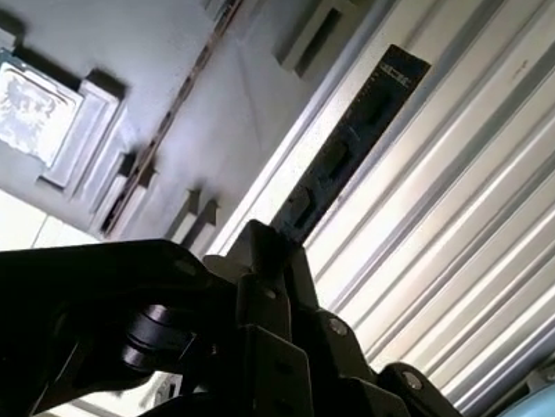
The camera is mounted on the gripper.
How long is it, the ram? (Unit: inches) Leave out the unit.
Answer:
2.2
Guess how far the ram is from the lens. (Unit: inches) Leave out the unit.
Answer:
5.3
